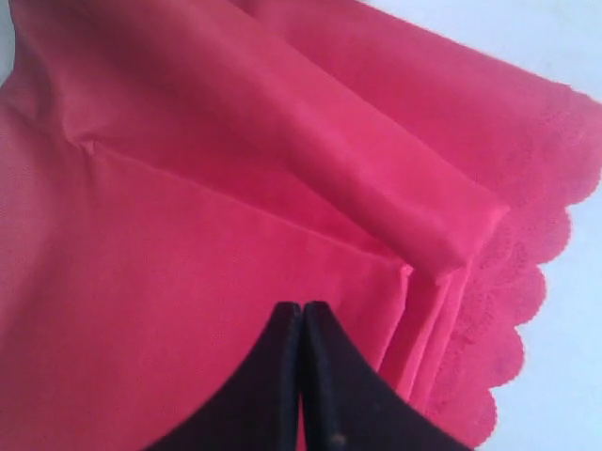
From the lens, pixel 104,71 is about 10.5 in away.
The vector from pixel 147,214 to pixel 534,46 has a length of 9.3 in.
Measured from the camera, the closer of pixel 390,392 and pixel 534,46 is pixel 390,392.
The range from the camera to pixel 90,364 is 10.9 in.
Along the camera's viewing axis, pixel 451,384 is 9.9 in out.
The distance from the camera to pixel 147,214 is 10.8 in.
Along the camera's viewing axis, pixel 596,72 is 9.8 in out.
The actual distance between pixel 390,392 and pixel 90,364 is close to 9.8 in.
